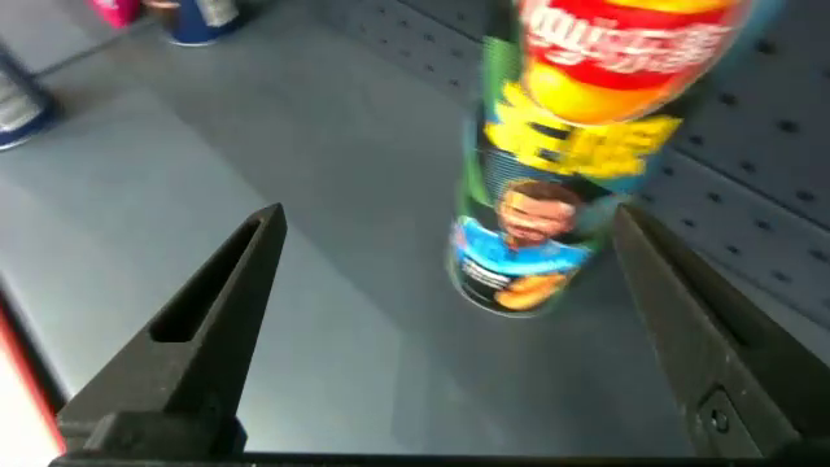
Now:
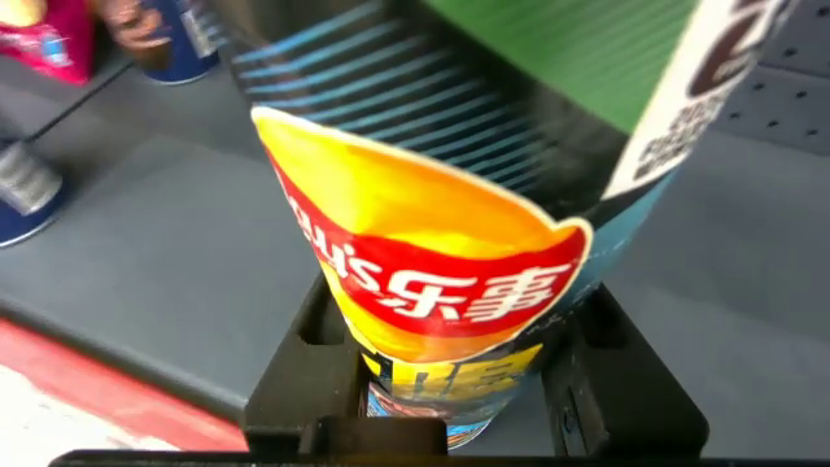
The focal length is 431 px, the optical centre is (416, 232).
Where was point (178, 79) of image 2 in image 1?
[186, 42]
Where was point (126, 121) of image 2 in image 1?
[126, 70]
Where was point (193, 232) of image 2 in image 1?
[106, 188]
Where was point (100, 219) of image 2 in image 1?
[50, 153]
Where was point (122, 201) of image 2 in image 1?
[76, 142]
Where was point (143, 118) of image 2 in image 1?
[140, 71]
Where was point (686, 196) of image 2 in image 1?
[606, 319]
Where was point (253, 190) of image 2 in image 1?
[178, 164]
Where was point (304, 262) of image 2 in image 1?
[171, 247]
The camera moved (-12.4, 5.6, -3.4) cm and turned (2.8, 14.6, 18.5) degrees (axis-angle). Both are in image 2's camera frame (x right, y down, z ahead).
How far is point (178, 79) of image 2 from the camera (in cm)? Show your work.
Same point in image 1: (186, 42)
Lens distortion: small
Without the rotation = (186, 42) rotated by (-2.8, -14.6, -18.5) degrees = (-34, 146)
Disparity in x = -34 - 178 = -212 px
Pixels from centre = -34 - 416 = -450 px
Depth = (focal length · move right - pixels from centre · move ahead) / disparity = (431 · (-12.4) - (-450) · (-3.4)) / (-212) = (-5344.4 - 1530) / (-212) = -6874.4 / (-212) = 32.4 cm
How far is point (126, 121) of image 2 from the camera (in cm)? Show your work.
Same point in image 1: (126, 70)
Lens distortion: small
Without the rotation = (126, 70) rotated by (-2.8, -14.6, -18.5) degrees = (-112, 199)
Disparity in x = -112 - 126 = -238 px
Pixels from centre = -112 - 416 = -528 px
Depth = (focal length · move right - pixels from centre · move ahead) / disparity = (431 · (-12.4) - (-528) · (-3.4)) / (-238) = (-5344.4 - 1795.2) / (-238) = -7139.6 / (-238) = 30.0 cm
